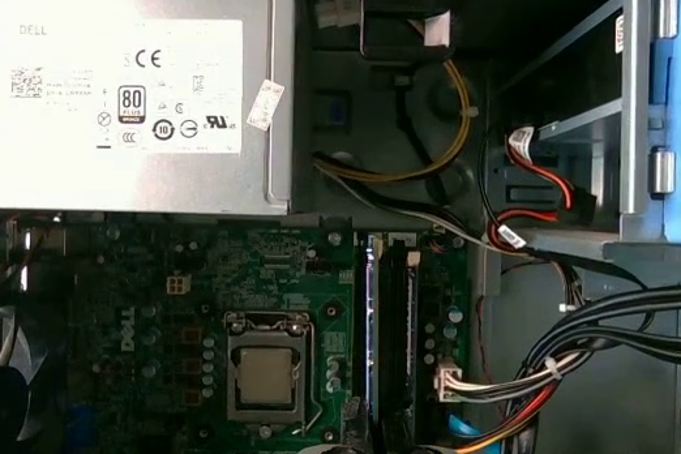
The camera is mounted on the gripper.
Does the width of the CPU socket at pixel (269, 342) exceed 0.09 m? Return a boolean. False
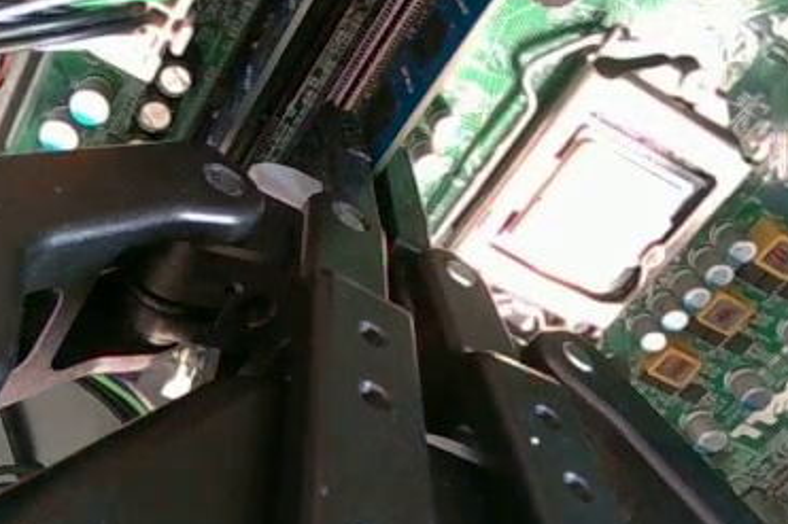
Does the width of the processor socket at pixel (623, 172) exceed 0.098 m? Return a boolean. False
